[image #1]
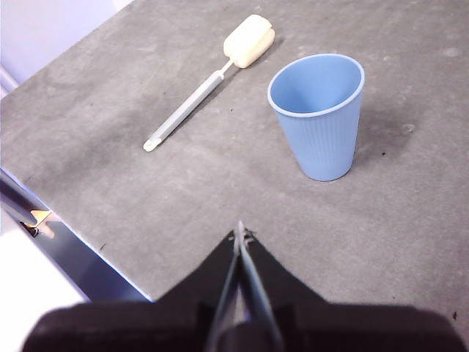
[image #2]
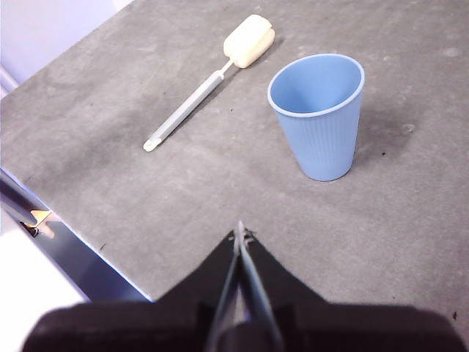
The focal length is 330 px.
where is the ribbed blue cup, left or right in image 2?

right

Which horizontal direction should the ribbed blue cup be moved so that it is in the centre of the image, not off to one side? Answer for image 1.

left

